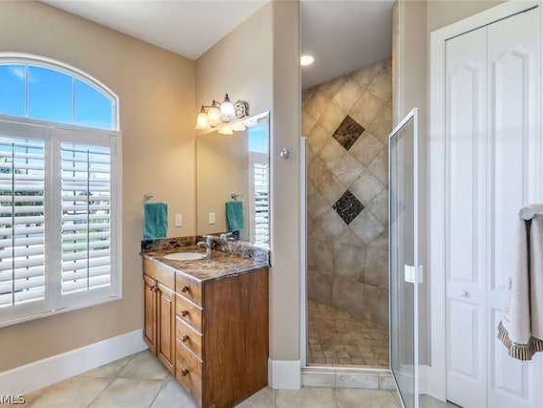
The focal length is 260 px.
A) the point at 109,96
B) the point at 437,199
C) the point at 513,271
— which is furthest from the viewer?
the point at 109,96

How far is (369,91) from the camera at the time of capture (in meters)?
2.84

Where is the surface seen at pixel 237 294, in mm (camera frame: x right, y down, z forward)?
(-242, 629, 1775)

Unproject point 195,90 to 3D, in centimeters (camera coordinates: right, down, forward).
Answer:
(-84, -125, 278)

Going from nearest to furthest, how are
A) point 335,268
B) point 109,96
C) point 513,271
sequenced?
point 513,271, point 109,96, point 335,268

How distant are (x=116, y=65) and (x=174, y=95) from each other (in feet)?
1.78

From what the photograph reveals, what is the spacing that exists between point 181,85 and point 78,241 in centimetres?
180

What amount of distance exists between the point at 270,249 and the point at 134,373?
1.54m

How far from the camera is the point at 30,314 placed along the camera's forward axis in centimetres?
183

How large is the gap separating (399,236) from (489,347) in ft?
2.76

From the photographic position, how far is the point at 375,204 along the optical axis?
2.82 metres

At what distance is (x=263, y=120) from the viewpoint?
6.87ft

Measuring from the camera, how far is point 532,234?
101 centimetres

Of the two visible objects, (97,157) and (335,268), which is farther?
(335,268)

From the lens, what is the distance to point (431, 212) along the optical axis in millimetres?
1871

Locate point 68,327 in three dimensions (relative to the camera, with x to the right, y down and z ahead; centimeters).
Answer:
(-165, 100, 202)

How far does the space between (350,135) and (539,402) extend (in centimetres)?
251

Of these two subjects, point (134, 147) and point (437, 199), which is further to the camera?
point (134, 147)

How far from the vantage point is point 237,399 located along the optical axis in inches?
69.2

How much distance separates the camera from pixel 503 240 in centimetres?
163

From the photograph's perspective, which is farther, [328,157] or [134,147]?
[328,157]

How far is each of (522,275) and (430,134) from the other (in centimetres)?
117

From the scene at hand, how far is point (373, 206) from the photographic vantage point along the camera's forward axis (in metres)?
2.84
